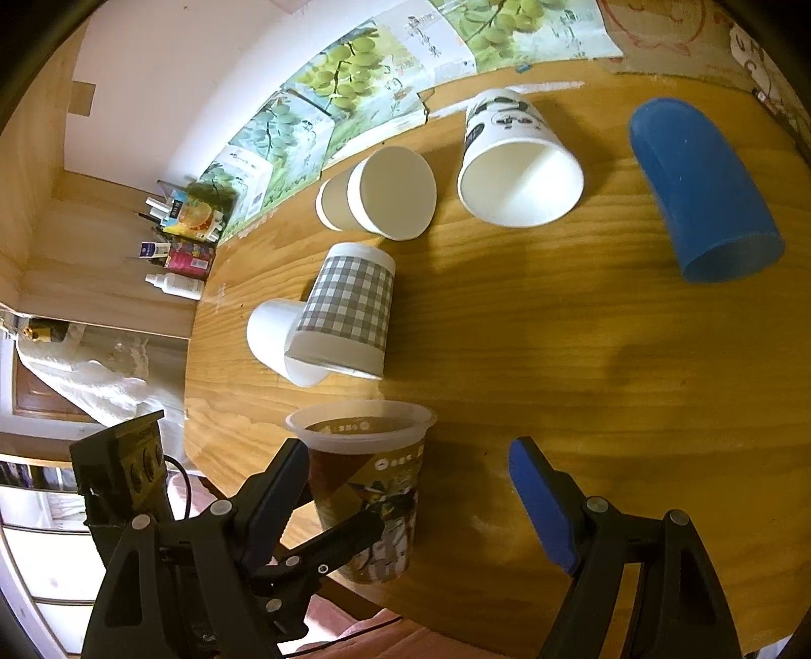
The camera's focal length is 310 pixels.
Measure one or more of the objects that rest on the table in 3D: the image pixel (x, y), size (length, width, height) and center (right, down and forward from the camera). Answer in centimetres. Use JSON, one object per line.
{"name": "white paper cup", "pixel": [515, 172], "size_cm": [8.2, 7.0, 6.8], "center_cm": [5.9, -10.8, 16.7]}
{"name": "gray checkered paper cup", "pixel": [342, 326], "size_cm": [8.5, 4.3, 6.8], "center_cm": [-3.0, -1.3, 21.0]}

